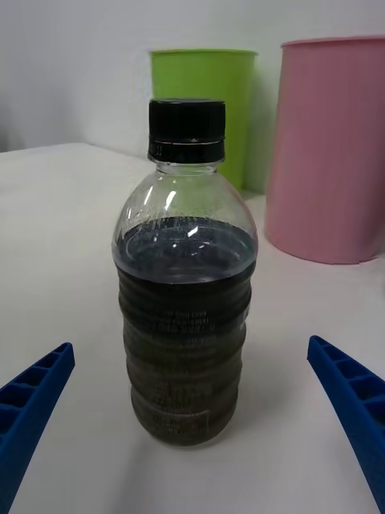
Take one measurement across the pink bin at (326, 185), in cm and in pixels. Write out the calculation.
Physical size ≈ 22.0 cm
Edge pixels: (325, 39), (325, 262)
Size in the image = 262 - 39 = 223 px
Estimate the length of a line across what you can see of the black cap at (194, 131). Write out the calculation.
Physical size ≈ 2.9 cm
Edge pixels: (149, 131), (224, 131)
Size in the image = 224 - 149 = 75 px
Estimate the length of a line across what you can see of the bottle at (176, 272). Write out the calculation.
Physical size ≈ 6.0 cm
Edge pixels: (118, 272), (253, 272)
Size in the image = 253 - 118 = 135 px
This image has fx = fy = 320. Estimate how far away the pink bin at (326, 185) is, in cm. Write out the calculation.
Distance from the camera = focal length * physical size / size in the image = 320 * 22.0 / 223 = 31.6 cm
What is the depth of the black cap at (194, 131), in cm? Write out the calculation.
Distance from the camera = focal length * physical size / size in the image = 320 * 2.9 / 75 = 12.4 cm
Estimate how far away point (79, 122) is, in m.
0.97
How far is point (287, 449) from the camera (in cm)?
18.4
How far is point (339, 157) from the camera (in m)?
0.31
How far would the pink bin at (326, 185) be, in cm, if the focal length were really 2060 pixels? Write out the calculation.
Distance from the camera = focal length * physical size / size in the image = 2060 * 22.0 / 223 = 203.2 cm
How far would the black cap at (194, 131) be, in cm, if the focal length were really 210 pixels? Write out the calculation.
Distance from the camera = focal length * physical size / size in the image = 210 * 2.9 / 75 = 8.1 cm
